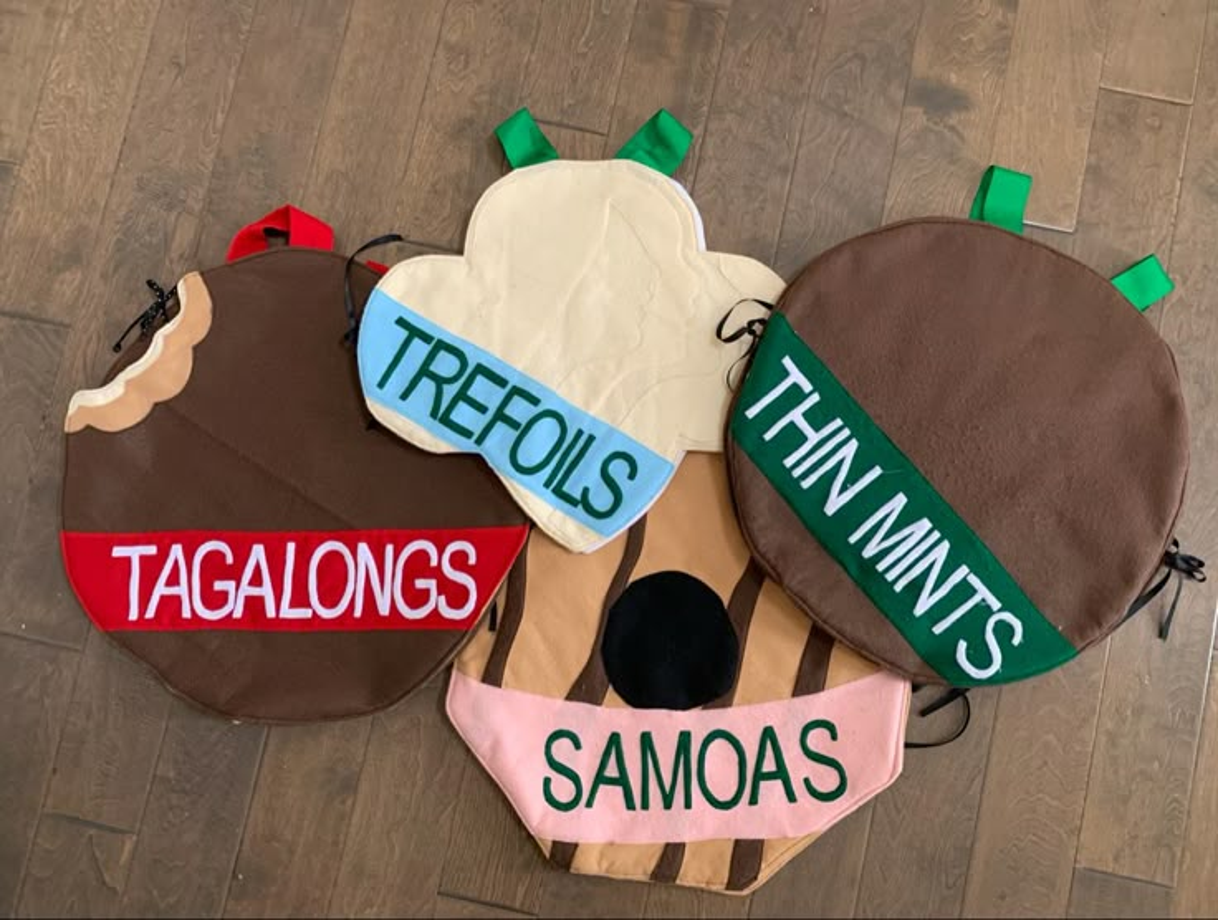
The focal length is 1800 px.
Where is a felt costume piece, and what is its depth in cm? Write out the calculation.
Pixel: (960, 447)
Edge pixels: (930, 219), (995, 680)
Size in pixels = √((995 − 930)² + (680 − 219)²) = 466 px
Actual size ≈ 54.2 cm
Distance from the camera = focal length × actual size / size in pixels = 1800 × 54.2 / 466 = 209.4 cm
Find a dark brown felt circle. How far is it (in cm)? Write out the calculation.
Pixel: (278, 477)
Edge pixels: (242, 258), (315, 718)
Size in pixels = √((315 − 242)² + (718 − 258)²) = 466 px
Actual size ≈ 56.0 cm
Distance from the camera = focal length × actual size / size in pixels = 1800 × 56.0 / 466 = 216.3 cm
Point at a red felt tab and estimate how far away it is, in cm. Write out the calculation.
Pixel: (290, 576)
Edge pixels: (71, 579), (505, 573)
Size in pixels = √((505 − 71)² + (579 − 573)²) = 434 px
Actual size ≈ 51.8 cm
Distance from the camera = focal length × actual size / size in pixels = 1800 × 51.8 / 434 = 214.8 cm
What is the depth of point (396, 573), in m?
2.14
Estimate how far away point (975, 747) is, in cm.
213.7
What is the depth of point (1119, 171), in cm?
222.0
